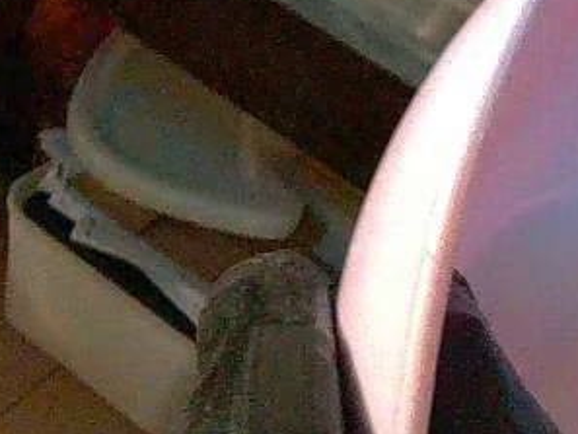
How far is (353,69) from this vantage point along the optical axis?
339 millimetres

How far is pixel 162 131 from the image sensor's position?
850 mm

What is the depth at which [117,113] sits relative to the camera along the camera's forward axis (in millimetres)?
851

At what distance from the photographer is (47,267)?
34.30 inches

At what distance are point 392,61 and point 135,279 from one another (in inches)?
21.73

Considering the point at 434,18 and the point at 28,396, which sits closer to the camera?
the point at 434,18

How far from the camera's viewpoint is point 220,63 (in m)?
0.380

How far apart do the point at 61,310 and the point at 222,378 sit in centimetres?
88.2

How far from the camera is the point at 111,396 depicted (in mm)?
946

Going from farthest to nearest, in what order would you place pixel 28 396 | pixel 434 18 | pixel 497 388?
pixel 28 396
pixel 434 18
pixel 497 388

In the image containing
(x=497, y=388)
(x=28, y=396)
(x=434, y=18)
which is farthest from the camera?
(x=28, y=396)

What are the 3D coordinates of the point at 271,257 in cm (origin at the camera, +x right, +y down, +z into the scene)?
(-0.2, 0.4, 8.3)

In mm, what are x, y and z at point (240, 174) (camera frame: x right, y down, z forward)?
(-52, -45, 849)

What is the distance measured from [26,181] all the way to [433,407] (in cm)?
85.0

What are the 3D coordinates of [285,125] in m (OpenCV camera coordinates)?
(-0.002, -0.043, 0.379)

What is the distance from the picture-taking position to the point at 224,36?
0.368 m

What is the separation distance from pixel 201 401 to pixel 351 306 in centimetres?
1.9

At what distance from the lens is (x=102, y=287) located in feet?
2.747

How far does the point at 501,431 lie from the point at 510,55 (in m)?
0.030

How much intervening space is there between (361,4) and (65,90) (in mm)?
744

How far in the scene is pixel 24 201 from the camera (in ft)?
2.770
